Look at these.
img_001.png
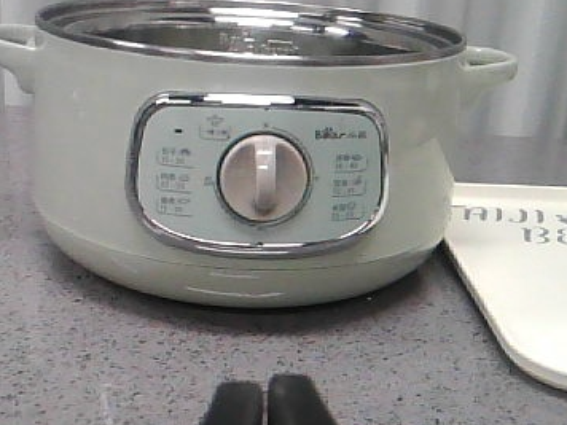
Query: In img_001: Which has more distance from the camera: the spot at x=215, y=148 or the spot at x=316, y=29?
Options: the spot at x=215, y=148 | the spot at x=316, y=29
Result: the spot at x=316, y=29
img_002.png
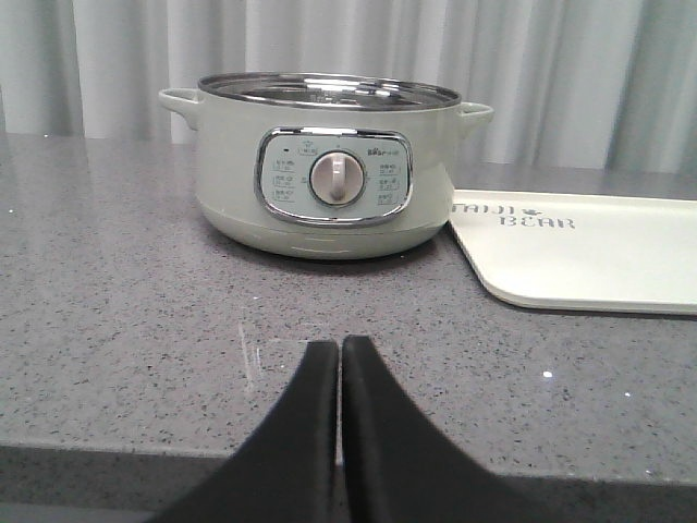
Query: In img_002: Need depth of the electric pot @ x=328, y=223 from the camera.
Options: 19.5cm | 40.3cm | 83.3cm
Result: 40.3cm
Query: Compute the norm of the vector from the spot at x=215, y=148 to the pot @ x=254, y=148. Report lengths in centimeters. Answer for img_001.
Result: 1.7cm
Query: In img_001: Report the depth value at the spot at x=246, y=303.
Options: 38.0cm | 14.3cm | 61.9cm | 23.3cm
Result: 38.0cm
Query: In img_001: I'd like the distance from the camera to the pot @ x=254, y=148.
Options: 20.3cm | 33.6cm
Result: 33.6cm
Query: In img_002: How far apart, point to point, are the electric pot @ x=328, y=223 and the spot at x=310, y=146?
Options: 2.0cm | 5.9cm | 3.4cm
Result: 5.9cm
